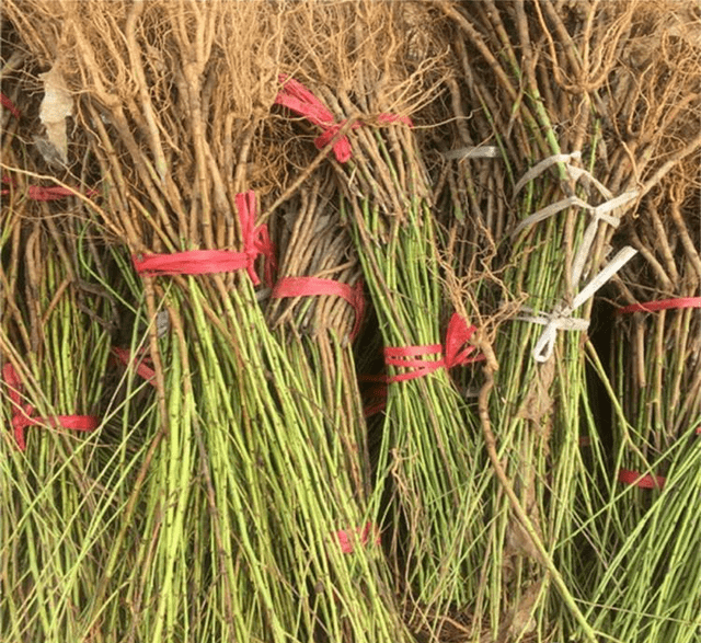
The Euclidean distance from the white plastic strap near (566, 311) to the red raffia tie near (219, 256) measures 0.372 m.
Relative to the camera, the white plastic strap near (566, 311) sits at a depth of 1.168 m.
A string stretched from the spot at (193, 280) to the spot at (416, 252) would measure 0.255 m.
